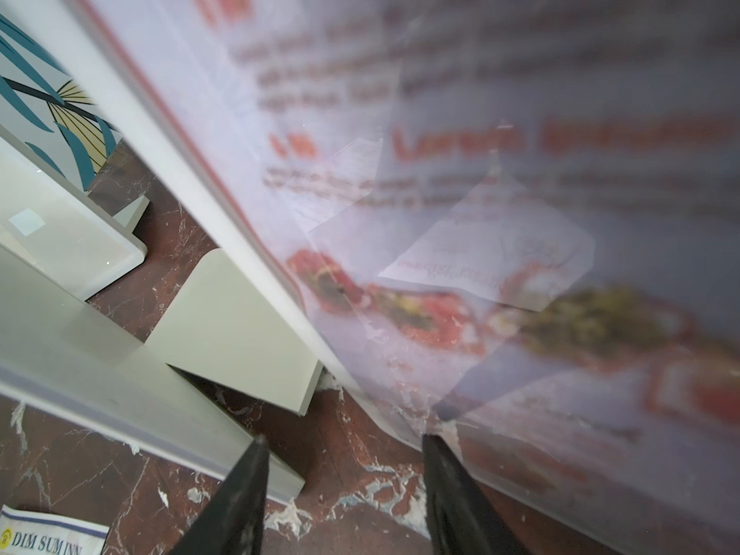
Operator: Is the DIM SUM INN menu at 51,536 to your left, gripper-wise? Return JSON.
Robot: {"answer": true}
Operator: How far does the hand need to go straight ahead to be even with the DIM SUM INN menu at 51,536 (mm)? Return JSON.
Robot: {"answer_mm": 63}
